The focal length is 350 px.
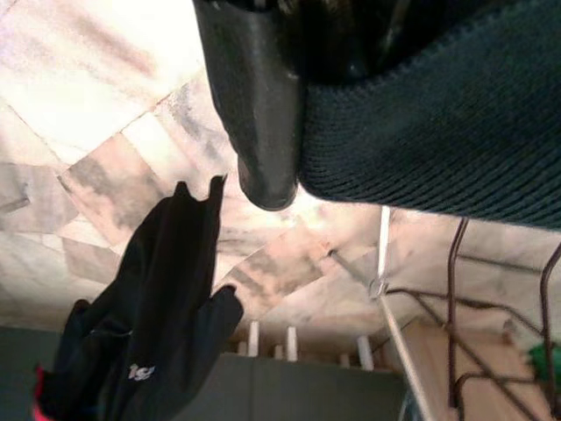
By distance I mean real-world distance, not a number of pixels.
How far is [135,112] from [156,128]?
0.061 metres

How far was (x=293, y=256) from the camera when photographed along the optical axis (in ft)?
4.261

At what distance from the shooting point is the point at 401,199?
0.074m

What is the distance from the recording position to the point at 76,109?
0.850 metres

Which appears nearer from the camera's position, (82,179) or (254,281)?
(82,179)

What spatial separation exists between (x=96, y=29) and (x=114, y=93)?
0.141m

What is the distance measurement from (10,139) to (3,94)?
5.38 inches

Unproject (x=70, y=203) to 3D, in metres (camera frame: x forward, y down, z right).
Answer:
(1.078, -0.039, -0.662)

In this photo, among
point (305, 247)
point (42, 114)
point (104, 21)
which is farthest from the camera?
point (305, 247)

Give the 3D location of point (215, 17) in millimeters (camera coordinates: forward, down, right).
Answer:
(69, -40, -13)

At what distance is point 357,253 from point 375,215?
208 mm

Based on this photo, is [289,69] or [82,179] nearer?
[289,69]

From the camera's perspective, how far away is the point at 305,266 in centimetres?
134.7

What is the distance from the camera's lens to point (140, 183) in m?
1.022

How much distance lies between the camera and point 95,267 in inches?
52.21

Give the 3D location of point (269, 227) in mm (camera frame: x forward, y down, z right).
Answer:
(1181, 38, -39)

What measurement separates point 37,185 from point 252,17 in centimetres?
119.9

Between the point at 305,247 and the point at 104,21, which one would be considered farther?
the point at 305,247

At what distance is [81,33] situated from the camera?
729mm

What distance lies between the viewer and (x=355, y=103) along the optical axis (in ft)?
0.231

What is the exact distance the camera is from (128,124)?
0.880 metres

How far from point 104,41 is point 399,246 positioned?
107.9 cm

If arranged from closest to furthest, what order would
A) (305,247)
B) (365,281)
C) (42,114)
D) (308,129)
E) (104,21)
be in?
(308,129) < (104,21) < (42,114) < (365,281) < (305,247)
